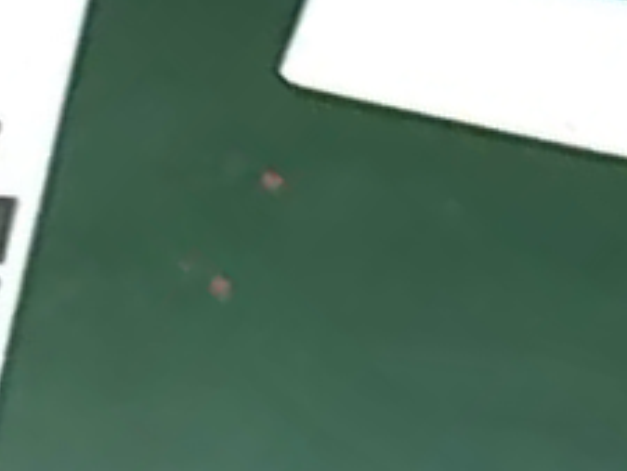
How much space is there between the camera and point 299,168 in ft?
1.75

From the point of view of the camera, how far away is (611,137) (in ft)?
1.77

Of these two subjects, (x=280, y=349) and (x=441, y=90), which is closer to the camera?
(x=280, y=349)

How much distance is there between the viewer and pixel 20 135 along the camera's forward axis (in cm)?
54.0

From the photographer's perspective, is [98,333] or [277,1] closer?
[98,333]

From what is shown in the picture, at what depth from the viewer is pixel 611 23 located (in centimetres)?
56.4

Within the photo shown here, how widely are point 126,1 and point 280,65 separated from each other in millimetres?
52

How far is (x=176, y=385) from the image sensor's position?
1.602ft

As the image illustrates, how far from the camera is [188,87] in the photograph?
1.793 ft

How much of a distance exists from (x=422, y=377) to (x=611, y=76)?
11.5 centimetres

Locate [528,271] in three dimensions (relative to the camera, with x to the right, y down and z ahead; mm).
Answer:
(56, 10, 510)

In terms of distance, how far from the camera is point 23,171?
53.3 centimetres

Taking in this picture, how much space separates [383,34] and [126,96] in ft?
0.25

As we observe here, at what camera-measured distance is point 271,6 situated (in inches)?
22.22

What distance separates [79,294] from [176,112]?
65mm

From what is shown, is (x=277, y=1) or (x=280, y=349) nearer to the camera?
(x=280, y=349)

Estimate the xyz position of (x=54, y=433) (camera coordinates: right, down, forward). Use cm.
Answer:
(-6.3, 4.8, 48.0)

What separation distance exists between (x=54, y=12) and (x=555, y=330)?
176 millimetres

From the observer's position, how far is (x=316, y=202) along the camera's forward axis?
0.53 m

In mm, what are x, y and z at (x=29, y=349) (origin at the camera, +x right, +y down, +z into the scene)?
(-72, 29, 495)

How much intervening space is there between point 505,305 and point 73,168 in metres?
0.12
